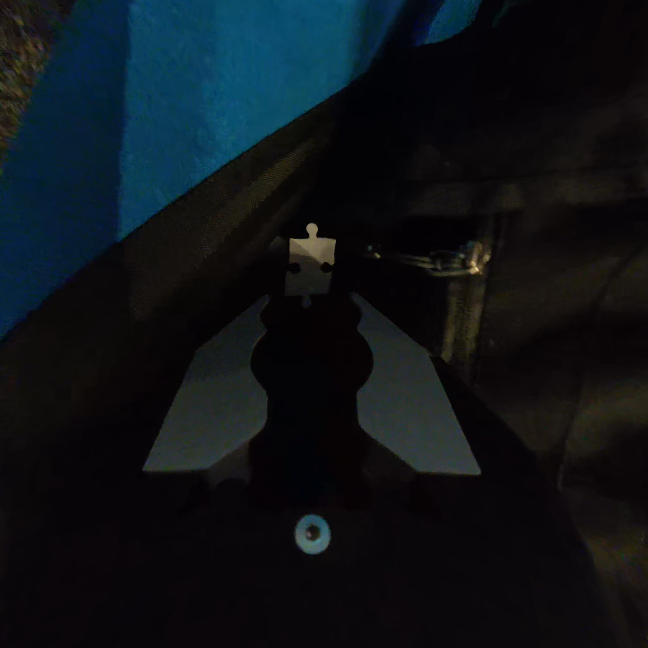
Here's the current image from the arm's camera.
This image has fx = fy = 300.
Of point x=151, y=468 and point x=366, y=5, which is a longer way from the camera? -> Point x=366, y=5.
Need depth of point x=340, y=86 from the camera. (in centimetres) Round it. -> Roughly 10 cm.
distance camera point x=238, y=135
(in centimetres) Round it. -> Roughly 8 cm.
